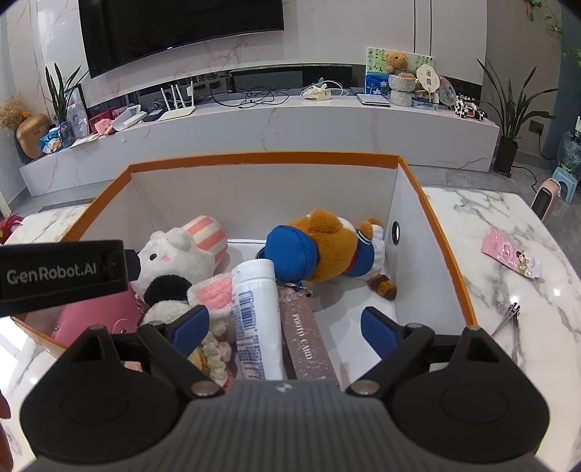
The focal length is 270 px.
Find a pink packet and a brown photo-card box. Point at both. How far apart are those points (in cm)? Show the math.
Pink packet: pixel (508, 252), depth ~ 26.6 cm
Brown photo-card box: pixel (305, 338), depth ~ 17.2 cm
Difference in the image plane ~ 29.5 cm
Depth difference = 26.6 - 17.2 = 9.4 cm
Straight-line distance = sqrt(difference in the image plane**2 + depth difference**2) = sqrt(29.5**2 + 9.4**2) = 31.0 cm
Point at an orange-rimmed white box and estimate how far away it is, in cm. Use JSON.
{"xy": [261, 158], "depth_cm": 25.0}
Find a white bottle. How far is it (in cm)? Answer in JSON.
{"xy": [254, 312], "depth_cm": 16.9}
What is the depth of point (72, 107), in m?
1.308
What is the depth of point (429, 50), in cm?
100.2
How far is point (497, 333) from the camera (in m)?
0.192
